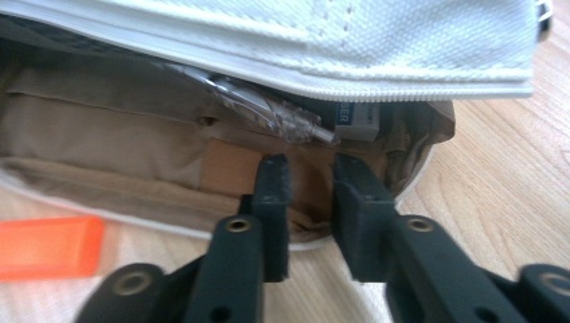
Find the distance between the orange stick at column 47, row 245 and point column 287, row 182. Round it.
About 4 inches.

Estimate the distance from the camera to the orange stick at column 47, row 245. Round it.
About 4 inches.

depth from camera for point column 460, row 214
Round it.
About 5 inches.

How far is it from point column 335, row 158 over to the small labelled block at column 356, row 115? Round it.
About 1 inch.

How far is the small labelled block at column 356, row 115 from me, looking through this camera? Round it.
About 5 inches.

